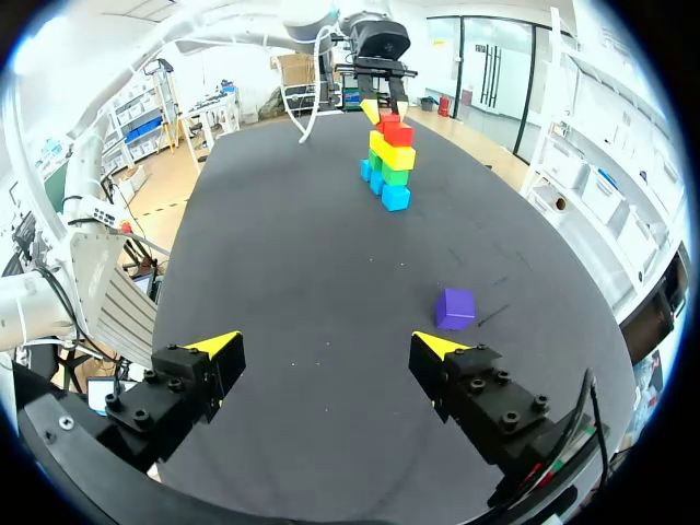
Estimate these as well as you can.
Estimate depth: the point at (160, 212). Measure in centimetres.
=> About 165.2 cm.
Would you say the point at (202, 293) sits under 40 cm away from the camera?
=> yes
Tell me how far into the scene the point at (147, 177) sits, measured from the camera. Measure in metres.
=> Roughly 2.291 m.
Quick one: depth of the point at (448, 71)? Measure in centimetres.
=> Around 293.8 cm.
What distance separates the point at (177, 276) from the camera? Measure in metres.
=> 0.262 m or so.
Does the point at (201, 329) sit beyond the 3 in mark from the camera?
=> yes
